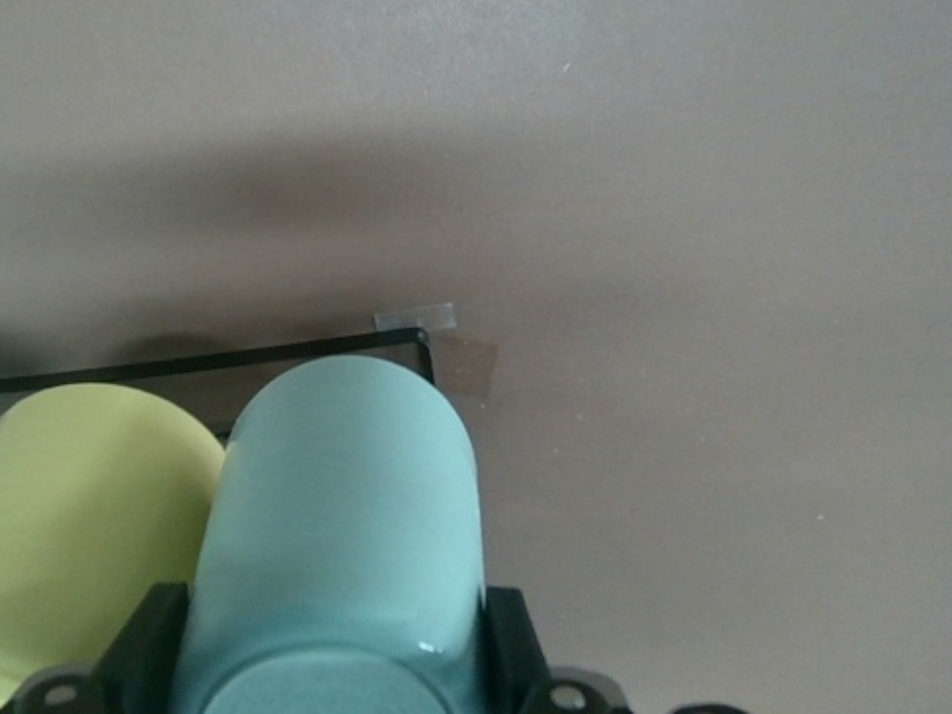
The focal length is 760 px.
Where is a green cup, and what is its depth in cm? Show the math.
Pixel: (338, 521)
Edge pixels: (194, 584), (484, 584)
Size in pixels = 484 - 194 = 290 px
Actual size ~ 5.5 cm
Depth = focal length * actual size / size in pixels = 760 * 5.5 / 290 = 14.4 cm
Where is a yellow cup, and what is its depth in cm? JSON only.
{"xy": [55, 541], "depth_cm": 16.6}
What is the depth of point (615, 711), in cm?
11.6
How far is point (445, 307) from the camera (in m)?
0.288
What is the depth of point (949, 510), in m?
0.322
